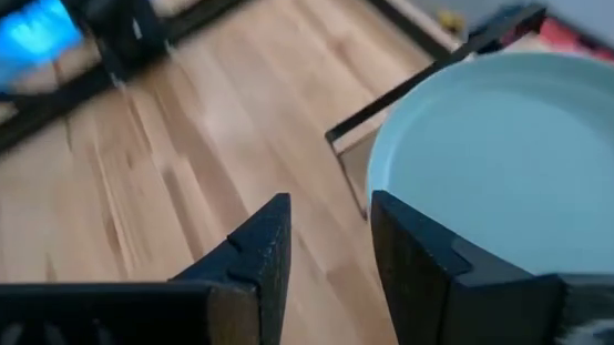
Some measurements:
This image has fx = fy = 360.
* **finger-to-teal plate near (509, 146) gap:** 18.4 centimeters.
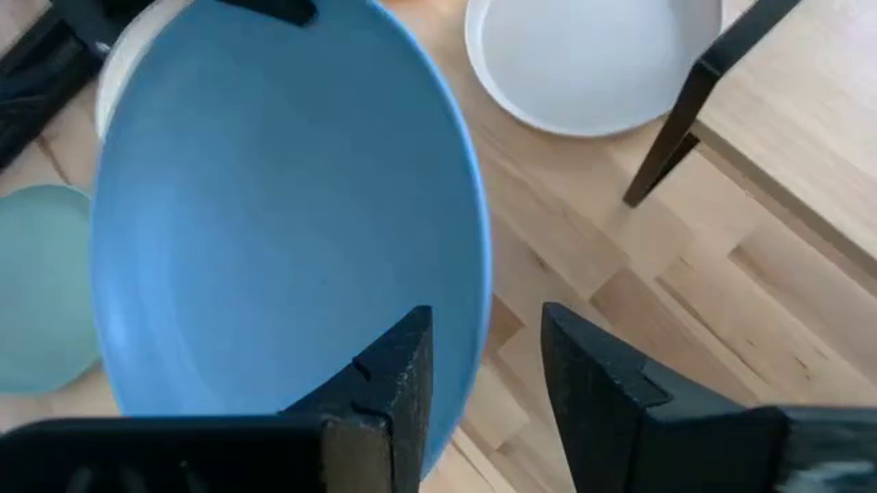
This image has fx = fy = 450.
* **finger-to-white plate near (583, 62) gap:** 30.3 centimeters.
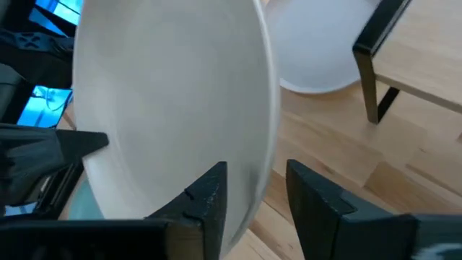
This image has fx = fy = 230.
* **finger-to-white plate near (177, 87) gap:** 9.8 centimeters.
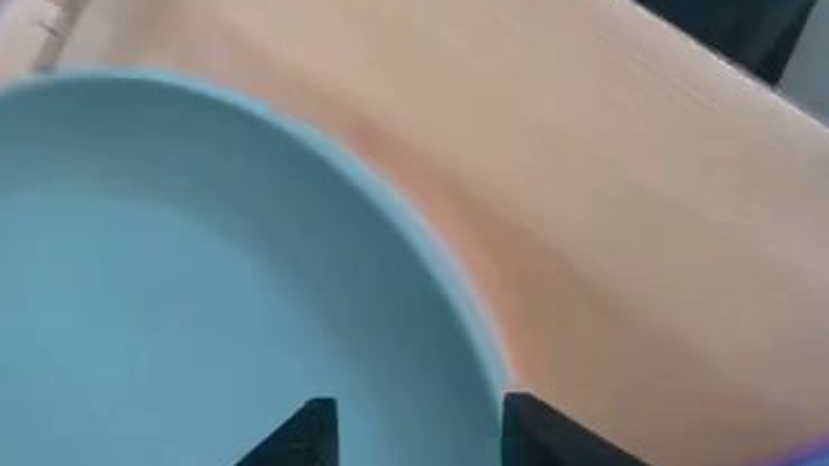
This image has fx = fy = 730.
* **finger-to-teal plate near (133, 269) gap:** 9.6 centimeters.
